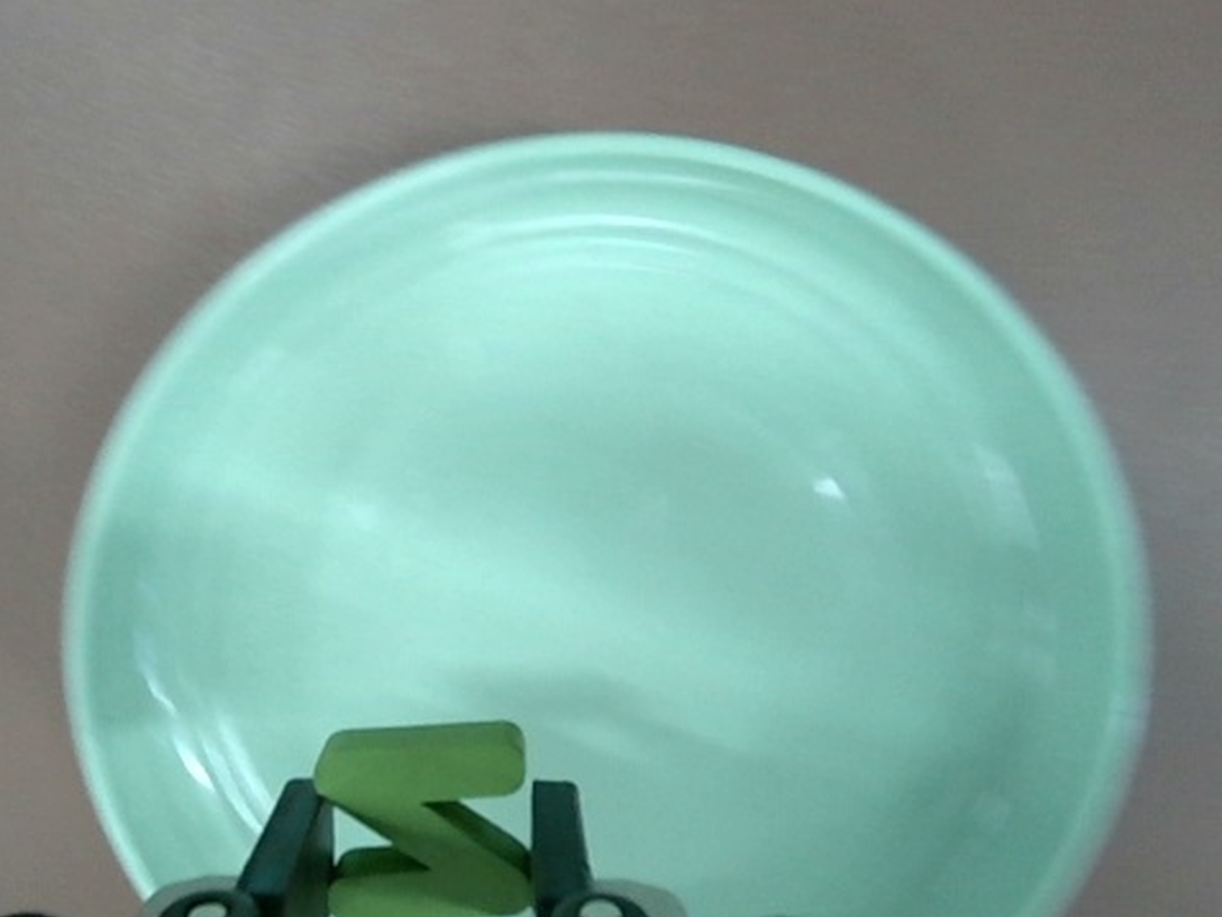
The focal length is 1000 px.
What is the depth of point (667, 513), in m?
0.202
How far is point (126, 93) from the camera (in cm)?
19.1
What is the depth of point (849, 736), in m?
0.211
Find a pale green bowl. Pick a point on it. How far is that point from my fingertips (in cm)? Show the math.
Where the fingertips would meet: at (427, 873), depth ≈ 16.4 cm
Pale green bowl: at (626, 446), depth ≈ 19.9 cm
Ahead = object depth − fingertip depth = 19.9 − 16.4 = 3.5 cm
Right of the fingertips ≈ 3.8 cm
Down from the fingertips ≈ -7.2 cm
Total distance = √(ahead² + right² + down²) = √(3.5² + 3.8² + (-7.2)²) = 8.9 cm
